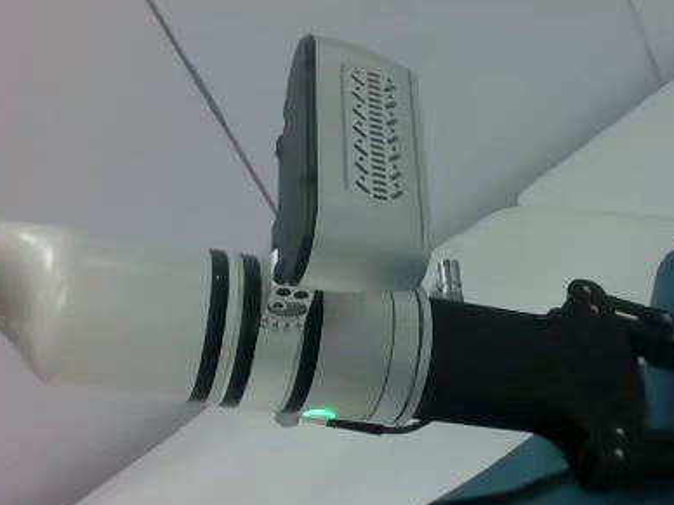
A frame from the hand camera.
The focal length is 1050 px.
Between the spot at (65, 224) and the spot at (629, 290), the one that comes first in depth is the spot at (629, 290).
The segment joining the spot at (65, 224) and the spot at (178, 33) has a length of 16.6 cm.
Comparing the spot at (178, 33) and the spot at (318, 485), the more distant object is the spot at (178, 33).
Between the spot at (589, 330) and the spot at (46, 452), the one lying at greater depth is the spot at (46, 452).
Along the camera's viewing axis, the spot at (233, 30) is 82.9 cm out.
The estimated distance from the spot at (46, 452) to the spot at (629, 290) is 45.5 cm.
